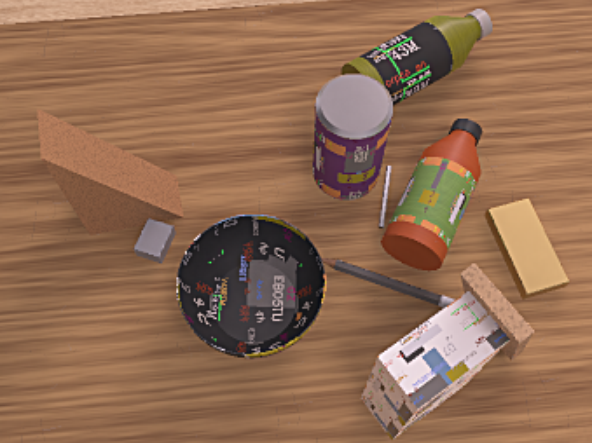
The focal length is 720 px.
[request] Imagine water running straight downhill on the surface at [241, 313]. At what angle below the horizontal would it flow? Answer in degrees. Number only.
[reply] 0
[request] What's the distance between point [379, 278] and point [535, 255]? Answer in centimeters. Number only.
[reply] 14.6
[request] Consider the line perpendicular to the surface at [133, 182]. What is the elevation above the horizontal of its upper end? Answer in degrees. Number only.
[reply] 31
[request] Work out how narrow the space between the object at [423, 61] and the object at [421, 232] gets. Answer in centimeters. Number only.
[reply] 5.2
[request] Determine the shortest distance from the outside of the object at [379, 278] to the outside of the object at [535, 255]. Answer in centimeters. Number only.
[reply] 6.1
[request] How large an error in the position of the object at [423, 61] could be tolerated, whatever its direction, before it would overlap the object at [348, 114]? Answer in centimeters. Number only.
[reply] 2.7
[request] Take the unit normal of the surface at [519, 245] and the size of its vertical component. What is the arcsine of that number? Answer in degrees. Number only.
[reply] 90
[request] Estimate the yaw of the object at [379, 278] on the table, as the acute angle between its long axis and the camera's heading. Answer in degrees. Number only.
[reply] 69
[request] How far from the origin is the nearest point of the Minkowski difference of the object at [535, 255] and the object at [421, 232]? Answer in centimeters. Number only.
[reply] 2.1
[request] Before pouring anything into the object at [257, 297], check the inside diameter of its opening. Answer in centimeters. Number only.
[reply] 12.5
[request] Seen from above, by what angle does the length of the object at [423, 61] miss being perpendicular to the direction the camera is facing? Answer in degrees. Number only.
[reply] 33
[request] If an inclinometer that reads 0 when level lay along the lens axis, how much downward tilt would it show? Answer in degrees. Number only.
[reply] 65
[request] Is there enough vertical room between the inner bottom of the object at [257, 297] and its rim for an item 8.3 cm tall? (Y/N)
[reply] N
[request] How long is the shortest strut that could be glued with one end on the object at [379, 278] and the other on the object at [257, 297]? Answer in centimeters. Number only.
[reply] 2.2
